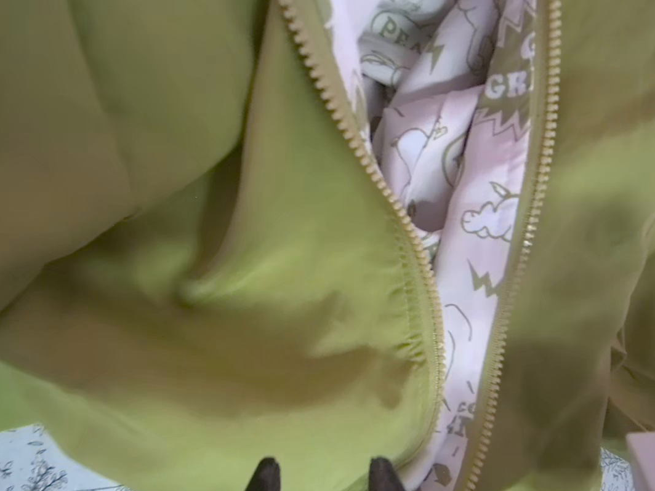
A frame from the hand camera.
what's the side-to-side gap from the fingers to the fabric @ [79, 230]
A. 0.07 m to the left
B. 0.07 m to the right
=> A
What's the lateral misalignment of the zipper @ [489, 391] relative to the jaws?
A. 0.08 m to the right
B. 0.08 m to the left
=> A
Find the gripper-frame vertical offset from the pointing axis to the fabric @ [79, 230].
A. 0.04 m down
B. 0.04 m up
=> B
Please estimate how far the fabric @ [79, 230] lies ahead of the gripper tips along its pointing axis.
A. 0.07 m
B. 0.05 m
=> B
What's the approach distance from the fingertips to the zipper @ [489, 391]?
A. 0.01 m
B. 0.04 m
C. 0.02 m
D. 0.09 m
=> D
